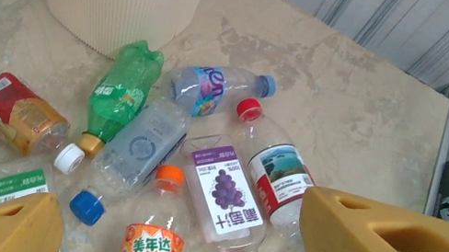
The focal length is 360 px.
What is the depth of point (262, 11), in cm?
67.6
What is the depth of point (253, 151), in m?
0.431
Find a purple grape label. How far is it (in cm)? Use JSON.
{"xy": [220, 191], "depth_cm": 38.3}
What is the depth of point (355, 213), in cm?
7.4
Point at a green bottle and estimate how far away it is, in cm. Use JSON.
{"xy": [122, 88], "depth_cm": 42.3}
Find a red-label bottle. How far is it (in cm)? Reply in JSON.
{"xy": [15, 113], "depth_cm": 37.5}
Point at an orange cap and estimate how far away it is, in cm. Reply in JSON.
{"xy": [170, 175], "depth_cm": 37.9}
